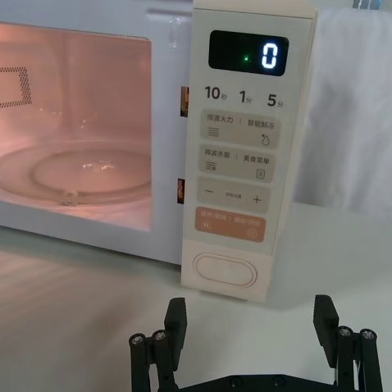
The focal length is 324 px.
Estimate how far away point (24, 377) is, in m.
0.221
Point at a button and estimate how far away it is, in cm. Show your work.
Pixel: (225, 269)
Edge pixels: (194, 264), (256, 276)
Size in the image = sqrt((256 - 194)^2 + (276 - 264)^2) = 63 px
Physical size: about 5.6 cm
Depth = focal length * physical size / size in the image = 324 * 5.6 / 63 = 28.8 cm
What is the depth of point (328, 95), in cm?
55.6
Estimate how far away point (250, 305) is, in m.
0.309
